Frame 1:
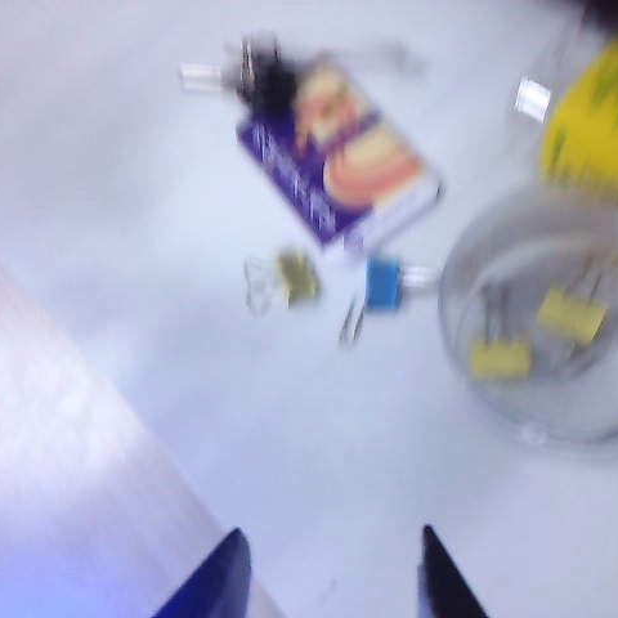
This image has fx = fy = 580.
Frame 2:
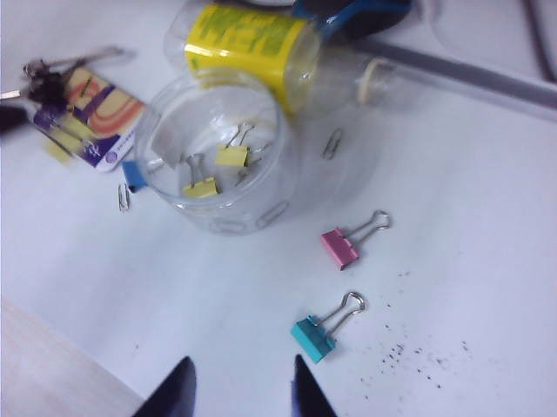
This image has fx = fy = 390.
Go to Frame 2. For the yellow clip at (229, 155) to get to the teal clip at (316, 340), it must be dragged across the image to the right.
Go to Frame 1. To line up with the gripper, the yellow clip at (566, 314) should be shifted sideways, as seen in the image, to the left.
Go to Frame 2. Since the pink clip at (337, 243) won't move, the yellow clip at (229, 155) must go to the right in the image to meet it.
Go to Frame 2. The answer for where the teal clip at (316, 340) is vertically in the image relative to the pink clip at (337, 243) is down.
